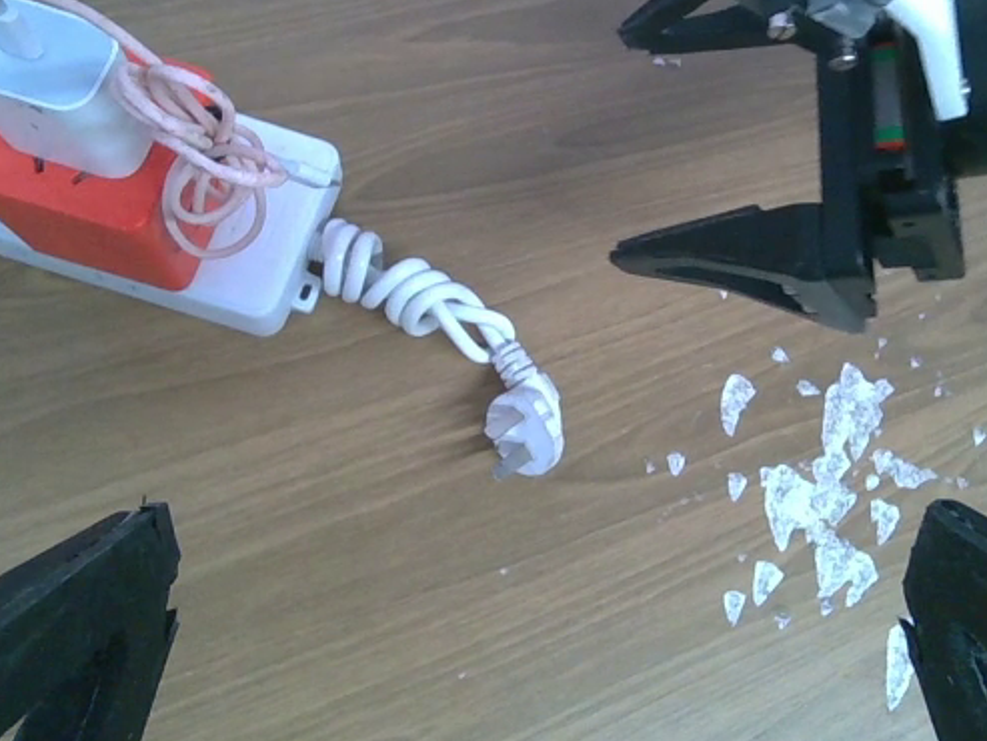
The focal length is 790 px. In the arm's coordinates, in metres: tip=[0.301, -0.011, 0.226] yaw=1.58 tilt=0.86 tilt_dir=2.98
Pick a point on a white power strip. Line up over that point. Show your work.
White power strip: pixel (275, 257)
Where the gripper would land: (428, 591)
Error right in the image ~ -0.064 m
Error up in the image ~ 0.117 m
Image right, in the arm's axes = (cos(yaw), sin(yaw)) = (cos(1.58), sin(1.58)) = (-0.009, 1.000)
Image up, in the arm's axes = (-sin(yaw), cos(yaw)) = (-1.000, -0.009)
Move = error right * image right + error up * image up = -0.064 * (-0.009, 1.000) + 0.117 * (-1.000, -0.009) = (-0.116, -0.065) m
New position = tip + move = (0.301, -0.011) + (-0.116, -0.065) = (0.185, -0.076) m
Length of the move = sqrt((-0.116)**2 + (-0.065)**2) = 0.133 m
Lined up before moving (within 0.02 m)? 0.133 >= 0.02, so no
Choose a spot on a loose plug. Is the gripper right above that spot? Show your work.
Loose plug: pixel (525, 431)
Where the gripper would land: (428, 591)
Error right in the image ~ 0.034 m
Error up in the image ~ 0.056 m
Image right, in the arm's axes = (cos(yaw), sin(yaw)) = (cos(1.58), sin(1.58)) = (-0.009, 1.000)
Image up, in the arm's axes = (-sin(yaw), cos(yaw)) = (-1.000, -0.009)
Move = error right * image right + error up * image up = 0.034 * (-0.009, 1.000) + 0.056 * (-1.000, -0.009) = (-0.056, 0.033) m
New position = tip + move = (0.301, -0.011) + (-0.056, 0.033) = (0.245, 0.022) m
Length of the move = sqrt((-0.056)**2 + 0.033**2) = 0.065 m
Lined up (within 0.02 m)? 0.065 >= 0.02, so no
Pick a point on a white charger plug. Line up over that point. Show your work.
White charger plug: pixel (25, 63)
Where the gripper would land: (428, 591)
Error right in the image ~ -0.115 m
Error up in the image ~ 0.122 m
Image right, in the arm's axes = (cos(yaw), sin(yaw)) = (cos(1.58), sin(1.58)) = (-0.009, 1.000)
Image up, in the arm's axes = (-sin(yaw), cos(yaw)) = (-1.000, -0.009)
Move = error right * image right + error up * image up = -0.115 * (-0.009, 1.000) + 0.122 * (-1.000, -0.009) = (-0.121, -0.116) m
New position = tip + move = (0.301, -0.011) + (-0.121, -0.116) = (0.180, -0.127) m
Length of the move = sqrt((-0.121)**2 + (-0.116)**2) = 0.168 m
Lined up before moving (within 0.02 m)? 0.168 >= 0.02, so no
